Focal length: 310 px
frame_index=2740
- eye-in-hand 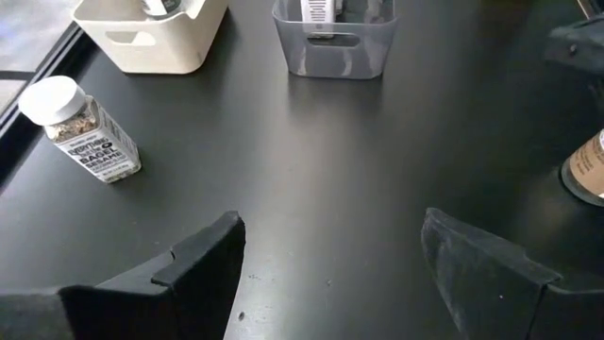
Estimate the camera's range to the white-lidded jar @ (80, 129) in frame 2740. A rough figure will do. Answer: 0.27 m.
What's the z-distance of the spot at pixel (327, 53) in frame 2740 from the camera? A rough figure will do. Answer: 0.35 m.
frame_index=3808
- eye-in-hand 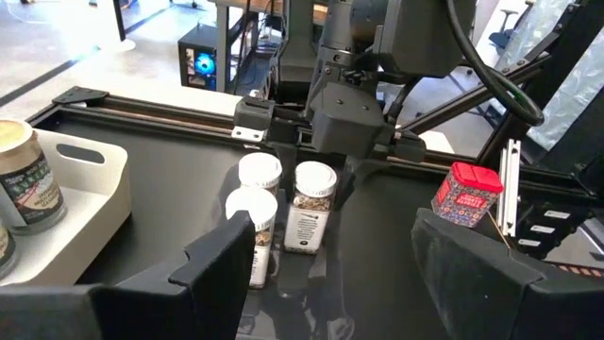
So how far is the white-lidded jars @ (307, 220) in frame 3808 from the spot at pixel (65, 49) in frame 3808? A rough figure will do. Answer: 3.12 m.
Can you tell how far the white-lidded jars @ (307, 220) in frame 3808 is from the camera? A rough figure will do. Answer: 0.33 m.
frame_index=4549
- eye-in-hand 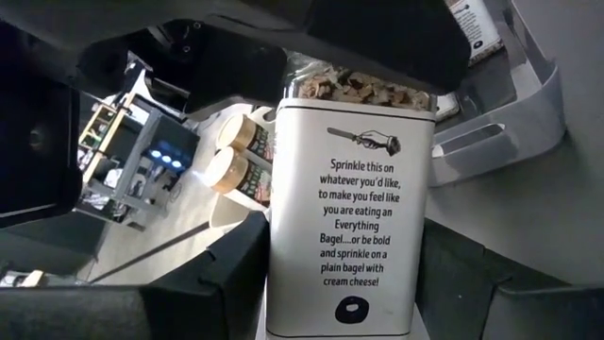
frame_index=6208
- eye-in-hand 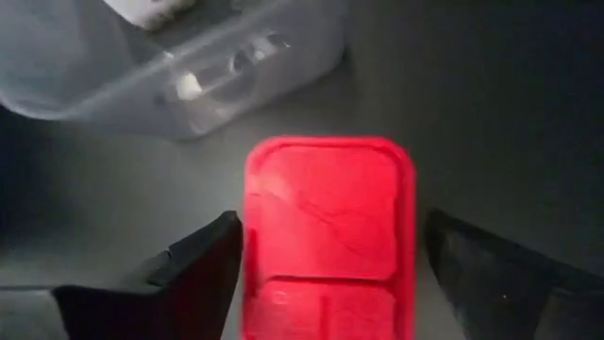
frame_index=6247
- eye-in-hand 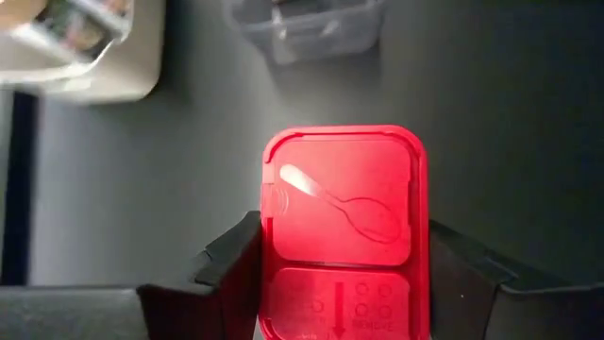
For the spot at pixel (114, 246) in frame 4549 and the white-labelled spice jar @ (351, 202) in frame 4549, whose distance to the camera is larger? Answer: The spot at pixel (114, 246) in frame 4549.
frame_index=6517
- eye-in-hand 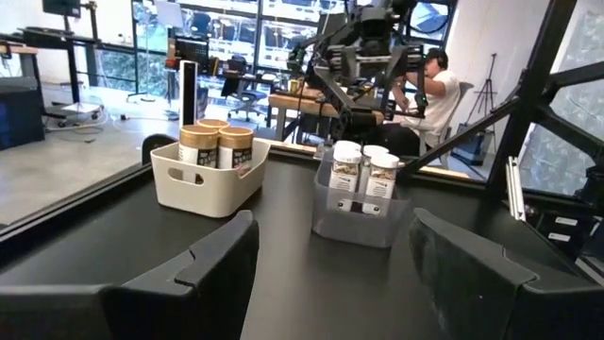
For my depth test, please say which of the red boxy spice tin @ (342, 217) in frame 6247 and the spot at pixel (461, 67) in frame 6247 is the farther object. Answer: The spot at pixel (461, 67) in frame 6247.
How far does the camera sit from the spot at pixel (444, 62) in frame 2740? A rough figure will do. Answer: 0.39 m.
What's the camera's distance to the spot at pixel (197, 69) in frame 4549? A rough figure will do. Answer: 0.13 m.
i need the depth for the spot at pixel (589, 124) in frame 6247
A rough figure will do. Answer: 0.27 m.
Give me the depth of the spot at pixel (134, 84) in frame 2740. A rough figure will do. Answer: 0.41 m.
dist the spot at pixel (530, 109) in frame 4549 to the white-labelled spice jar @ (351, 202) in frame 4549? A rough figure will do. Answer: 0.19 m.
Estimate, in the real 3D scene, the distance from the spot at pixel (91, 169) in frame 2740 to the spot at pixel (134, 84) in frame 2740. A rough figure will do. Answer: 0.16 m.
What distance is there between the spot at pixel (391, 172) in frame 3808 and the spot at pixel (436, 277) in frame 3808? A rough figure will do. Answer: 0.46 m.
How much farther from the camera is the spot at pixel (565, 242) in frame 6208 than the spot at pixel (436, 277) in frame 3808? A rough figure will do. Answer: 0.06 m.
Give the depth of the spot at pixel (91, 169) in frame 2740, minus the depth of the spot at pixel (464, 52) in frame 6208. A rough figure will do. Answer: 0.14 m.
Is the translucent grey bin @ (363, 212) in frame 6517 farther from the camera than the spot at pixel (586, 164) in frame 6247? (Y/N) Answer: Y.
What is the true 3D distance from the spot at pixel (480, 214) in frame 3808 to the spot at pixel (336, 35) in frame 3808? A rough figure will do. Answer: 0.35 m.
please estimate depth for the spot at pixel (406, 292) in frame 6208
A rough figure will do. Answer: 0.09 m.
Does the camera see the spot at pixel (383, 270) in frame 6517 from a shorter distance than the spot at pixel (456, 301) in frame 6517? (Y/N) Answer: N.
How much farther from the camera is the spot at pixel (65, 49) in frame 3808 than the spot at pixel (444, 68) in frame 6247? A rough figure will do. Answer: 2.20 m.
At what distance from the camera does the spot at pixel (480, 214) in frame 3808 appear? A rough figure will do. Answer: 0.45 m.
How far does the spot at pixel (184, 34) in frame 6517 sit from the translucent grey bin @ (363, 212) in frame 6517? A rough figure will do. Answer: 3.91 m.
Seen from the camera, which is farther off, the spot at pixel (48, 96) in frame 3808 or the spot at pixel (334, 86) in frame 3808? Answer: The spot at pixel (48, 96) in frame 3808.
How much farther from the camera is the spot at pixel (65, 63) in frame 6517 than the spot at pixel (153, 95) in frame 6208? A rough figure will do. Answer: 3.38 m.
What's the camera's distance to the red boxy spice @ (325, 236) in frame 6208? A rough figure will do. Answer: 0.09 m.
